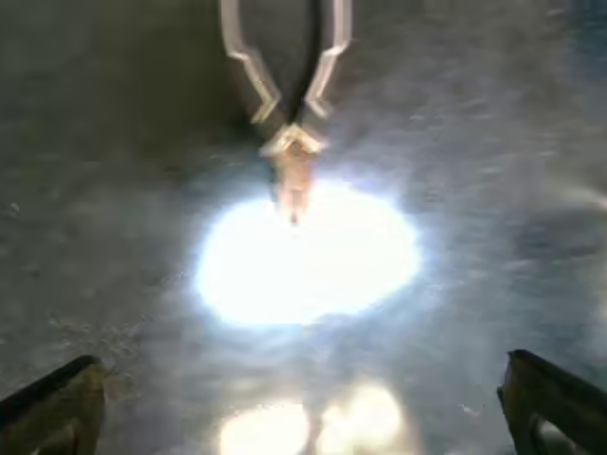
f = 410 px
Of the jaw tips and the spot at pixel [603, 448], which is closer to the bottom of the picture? The spot at pixel [603, 448] is closer to the bottom edge than the jaw tips.
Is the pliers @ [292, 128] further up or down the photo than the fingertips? In the photo, the pliers @ [292, 128] appears further up.
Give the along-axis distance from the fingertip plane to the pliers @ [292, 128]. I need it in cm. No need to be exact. 13 centimeters more.
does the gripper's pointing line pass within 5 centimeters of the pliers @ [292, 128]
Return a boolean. True
